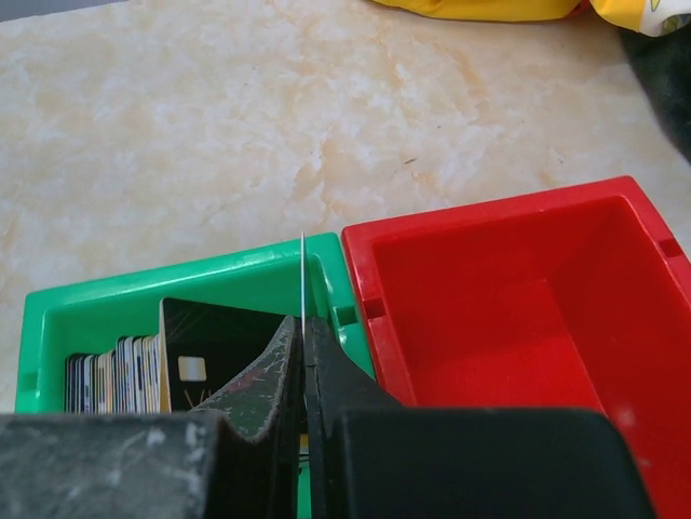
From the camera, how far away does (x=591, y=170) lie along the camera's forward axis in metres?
0.29

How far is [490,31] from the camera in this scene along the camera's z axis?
0.34 m

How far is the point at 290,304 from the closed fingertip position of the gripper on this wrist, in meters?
0.04

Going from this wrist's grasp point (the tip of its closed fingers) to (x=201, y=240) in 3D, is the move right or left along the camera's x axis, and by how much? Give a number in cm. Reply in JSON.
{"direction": "left", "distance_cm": 7.1}

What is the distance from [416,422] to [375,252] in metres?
0.15

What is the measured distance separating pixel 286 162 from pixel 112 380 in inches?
6.80

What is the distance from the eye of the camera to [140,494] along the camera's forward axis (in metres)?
0.03

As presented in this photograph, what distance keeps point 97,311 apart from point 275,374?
10.2 cm

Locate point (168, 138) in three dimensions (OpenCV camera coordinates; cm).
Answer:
(-11.6, -7.9, 30.0)

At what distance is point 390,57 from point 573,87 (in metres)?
0.12

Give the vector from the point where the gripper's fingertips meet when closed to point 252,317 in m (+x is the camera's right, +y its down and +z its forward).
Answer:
(-0.024, 0.001, 0.030)

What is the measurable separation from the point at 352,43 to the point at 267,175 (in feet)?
0.42

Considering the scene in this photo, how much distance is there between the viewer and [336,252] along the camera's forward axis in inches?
6.92

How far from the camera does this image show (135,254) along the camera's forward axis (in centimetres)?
26.1

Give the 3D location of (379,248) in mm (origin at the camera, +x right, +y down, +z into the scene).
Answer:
(13, -4, 178)

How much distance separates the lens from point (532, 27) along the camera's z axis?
0.35 m

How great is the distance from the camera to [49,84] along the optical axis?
32.3 cm

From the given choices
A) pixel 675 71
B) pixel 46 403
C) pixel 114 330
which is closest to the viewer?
pixel 46 403

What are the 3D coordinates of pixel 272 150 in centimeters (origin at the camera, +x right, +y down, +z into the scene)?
(-4.7, -6.9, 29.5)

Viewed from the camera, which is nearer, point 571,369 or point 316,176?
point 571,369

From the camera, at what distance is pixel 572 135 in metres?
0.30

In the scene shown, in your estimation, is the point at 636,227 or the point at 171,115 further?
the point at 171,115

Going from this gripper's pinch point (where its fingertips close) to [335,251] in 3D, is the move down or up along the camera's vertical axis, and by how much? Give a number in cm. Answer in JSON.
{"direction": "up", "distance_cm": 2.5}

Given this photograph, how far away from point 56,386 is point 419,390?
0.502 ft

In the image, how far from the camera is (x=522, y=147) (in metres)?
0.30

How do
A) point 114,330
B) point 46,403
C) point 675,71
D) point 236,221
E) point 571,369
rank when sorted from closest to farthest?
point 46,403 → point 114,330 → point 571,369 → point 236,221 → point 675,71

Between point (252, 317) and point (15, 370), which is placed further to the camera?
point (15, 370)
